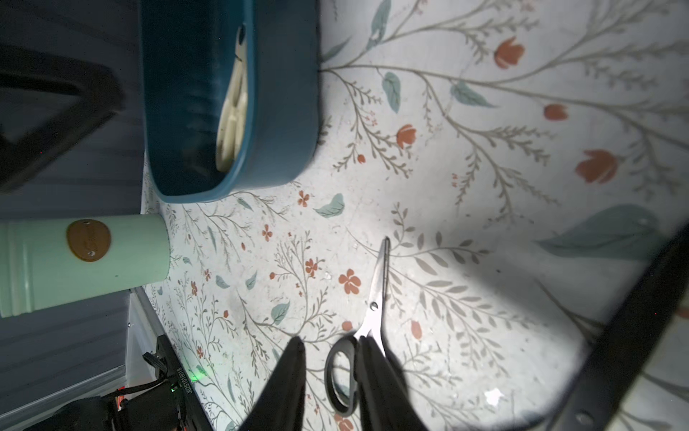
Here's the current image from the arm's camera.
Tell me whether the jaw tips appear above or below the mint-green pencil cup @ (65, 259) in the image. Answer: below
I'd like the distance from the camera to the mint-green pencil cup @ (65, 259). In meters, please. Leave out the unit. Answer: 0.283
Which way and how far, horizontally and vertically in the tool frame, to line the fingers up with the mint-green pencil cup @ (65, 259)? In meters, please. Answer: left: 0.317, down: 0.086
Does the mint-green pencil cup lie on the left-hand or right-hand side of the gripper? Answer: left
